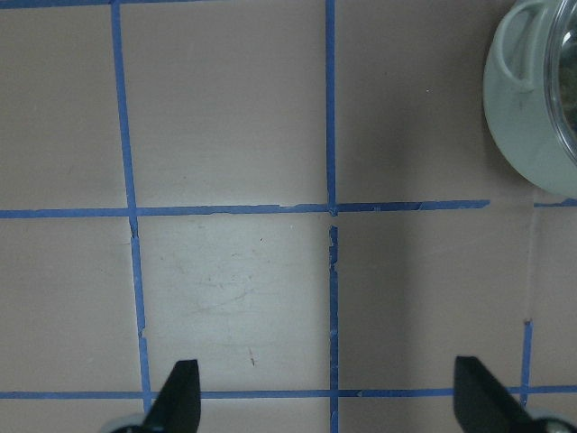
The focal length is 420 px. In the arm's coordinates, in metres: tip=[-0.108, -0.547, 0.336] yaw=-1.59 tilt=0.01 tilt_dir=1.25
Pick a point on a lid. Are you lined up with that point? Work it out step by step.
Lid: at (562, 44)
Spot straight below the gripper: (306, 234)
Gap right in the picture ≈ 0.212 m
Gap up in the picture ≈ 0.174 m
Picture right, in the arm's axes = (cos(yaw), sin(yaw)) = (cos(-1.59), sin(-1.59)) = (-0.019, -1.000)
Picture up, in the arm's axes = (-sin(yaw), cos(yaw)) = (1.000, -0.019)
Move = gap right × picture right + gap up × picture up = 0.212 × (-0.019, -1.000) + 0.174 × (1.000, -0.019) = (0.170, -0.215) m
New position = tip + move = (-0.108, -0.547) + (0.170, -0.215) = (0.062, -0.762) m
Distance to move = √(0.170² + (-0.215)²) = 0.274 m
Lined up (within 0.02 m)? 0.274 ≥ 0.02, so no
